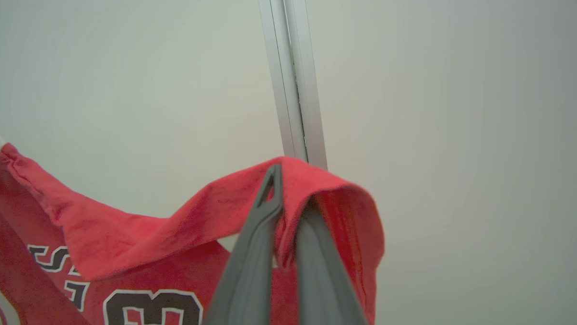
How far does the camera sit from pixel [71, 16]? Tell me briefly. 18.0 inches.
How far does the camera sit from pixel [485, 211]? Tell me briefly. 13.7 inches.
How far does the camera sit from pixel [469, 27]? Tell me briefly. 11.8 inches.
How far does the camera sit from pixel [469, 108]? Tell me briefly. 12.8 inches.
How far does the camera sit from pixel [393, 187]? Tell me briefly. 14.9 inches.
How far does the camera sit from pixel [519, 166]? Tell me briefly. 12.7 inches.
